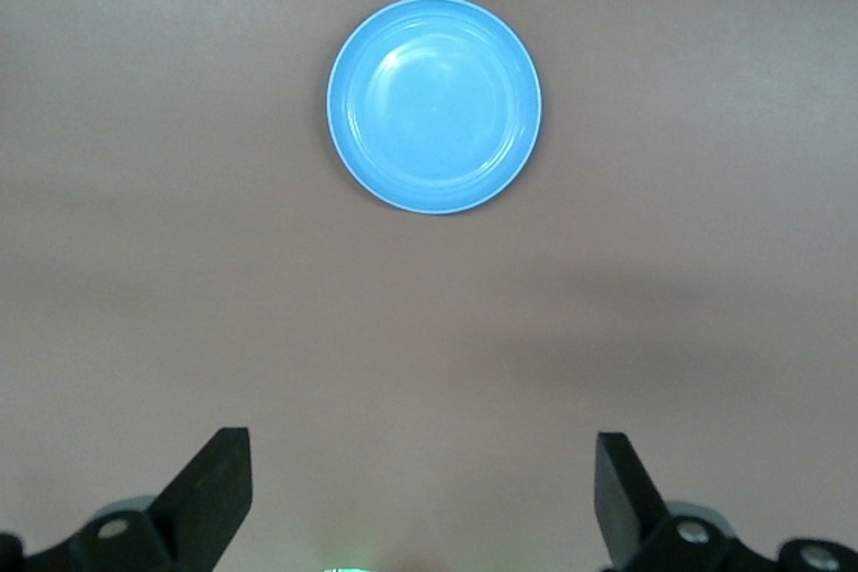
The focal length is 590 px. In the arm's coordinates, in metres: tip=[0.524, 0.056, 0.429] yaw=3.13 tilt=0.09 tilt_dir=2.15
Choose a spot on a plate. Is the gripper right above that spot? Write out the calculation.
Plate: pixel (435, 87)
Going straight down, the gripper lands at: (430, 210)
Offset right in the image ≈ 0.007 m
Offset up in the image ≈ 0.118 m
Image right, in the arm's axes = (cos(yaw), sin(yaw)) = (cos(3.13), sin(3.13)) = (-1.000, 0.012)
Image up, in the arm's axes = (-sin(yaw), cos(yaw)) = (-0.012, -1.000)
Move = offset right * image right + offset up * image up = 0.007 * (-1.000, 0.012) + 0.118 * (-0.012, -1.000) = (-0.008, -0.118) m
Target = tip + move = (0.524, 0.056) + (-0.008, -0.118) = (0.516, -0.062) m
Length of the move = sqrt((-0.008)^2 + (-0.118)^2) = 0.118 m
Lined up (within 0.02 m)? 0.118 >= 0.02, so no
